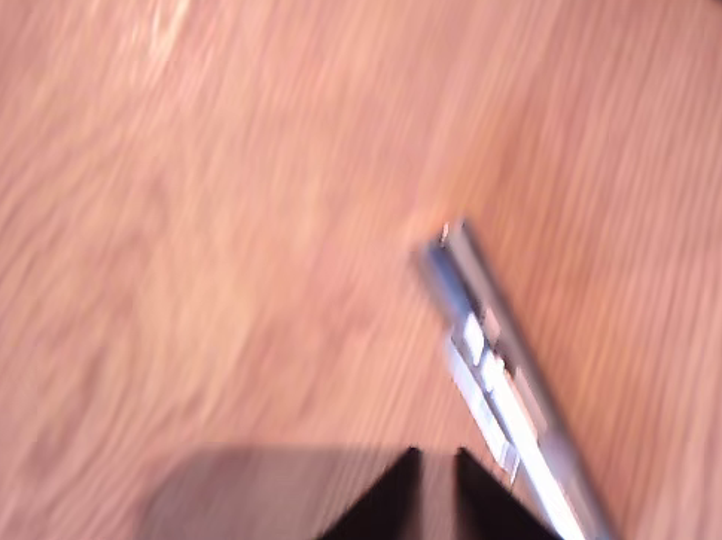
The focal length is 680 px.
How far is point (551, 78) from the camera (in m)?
0.179
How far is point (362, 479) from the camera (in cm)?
17.8
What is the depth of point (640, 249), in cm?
19.1
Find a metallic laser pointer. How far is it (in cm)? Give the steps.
Position in the image: (499, 381)
Edge pixels: (484, 435), (552, 402)
Size in pixels = √((552 - 484)² + (435 - 402)²) = 76 px
Physical size ≈ 2.0 cm
Depth = focal length · physical size / size in pixels = 680 · 2.0 / 76 = 17.9 cm
